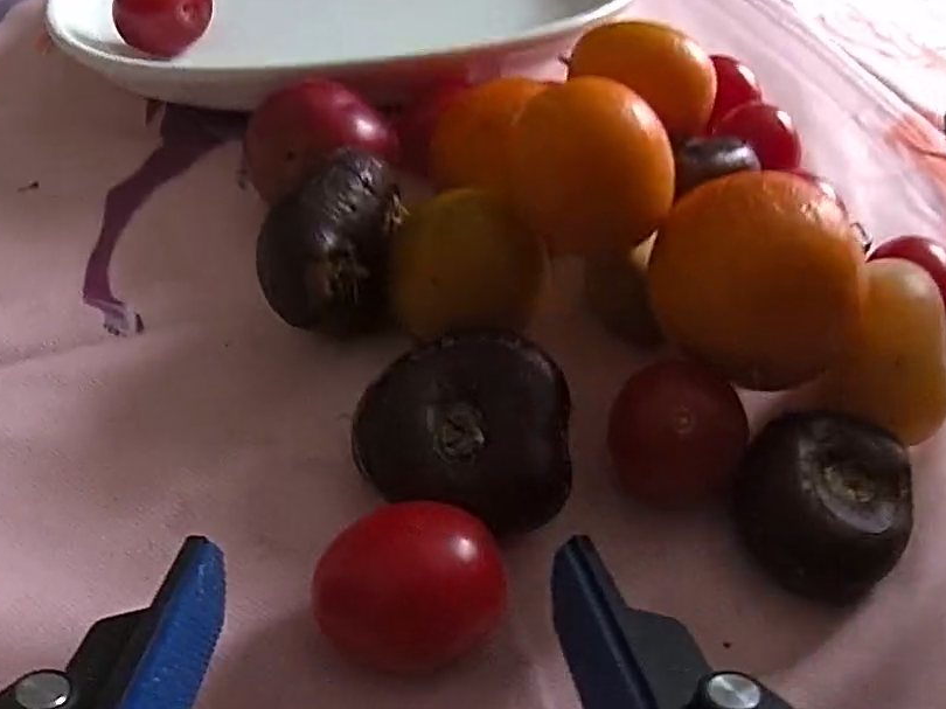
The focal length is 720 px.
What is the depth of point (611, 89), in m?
0.130
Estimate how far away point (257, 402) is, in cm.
16.4
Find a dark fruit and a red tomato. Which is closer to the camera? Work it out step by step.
Dark fruit: pixel (470, 421), depth: about 13.4 cm
Red tomato: pixel (411, 584), depth: about 11.2 cm
Comparison: 11.2 < 13.4
Answer: red tomato
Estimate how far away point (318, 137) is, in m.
0.176
